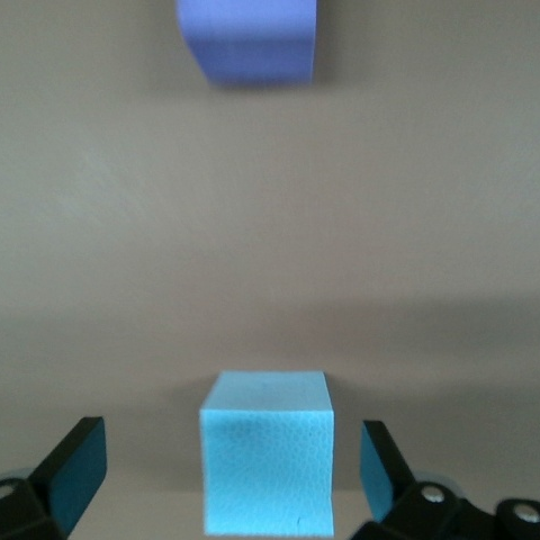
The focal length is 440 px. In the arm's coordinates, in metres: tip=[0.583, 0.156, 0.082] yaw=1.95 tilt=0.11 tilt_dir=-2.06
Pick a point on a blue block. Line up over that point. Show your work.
Blue block: pixel (269, 453)
Going straight down, the gripper lands at: (247, 397)
Gap right in the image: about 0.010 m
Gap up in the image: about -0.021 m
Image right, in the arm's axes = (cos(yaw), sin(yaw)) = (cos(1.95), sin(1.95)) = (-0.370, 0.929)
Image up, in the arm's axes = (-sin(yaw), cos(yaw)) = (-0.929, -0.370)
Move = gap right * image right + gap up * image up = 0.010 * (-0.370, 0.929) + (-0.021) * (-0.929, -0.370) = (0.016, 0.017) m
Goal = tip + move = (0.583, 0.156) + (0.016, 0.017) = (0.599, 0.173) m
Distance to move = sqrt(0.016^2 + 0.017^2) = 0.023 m
Lined up before moving (within 0.02 m)? 0.023 >= 0.02, so no
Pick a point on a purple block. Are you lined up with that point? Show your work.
Purple block: pixel (248, 39)
Going straight down, the gripper lands at: (247, 397)
Gap right in the image: about 0.002 m
Gap up in the image: about 0.163 m
Image right, in the arm's axes = (cos(yaw), sin(yaw)) = (cos(1.95), sin(1.95)) = (-0.370, 0.929)
Image up, in the arm's axes = (-sin(yaw), cos(yaw)) = (-0.929, -0.370)
Move = gap right * image right + gap up * image up = 0.002 * (-0.370, 0.929) + 0.163 * (-0.929, -0.370) = (-0.152, -0.058) m
Goal = tip + move = (0.583, 0.156) + (-0.152, -0.058) = (0.431, 0.098) m
Distance to move = sqrt((-0.152)^2 + (-0.058)^2) = 0.163 m
Lined up (within 0.02 m)? 0.163 >= 0.02, so no
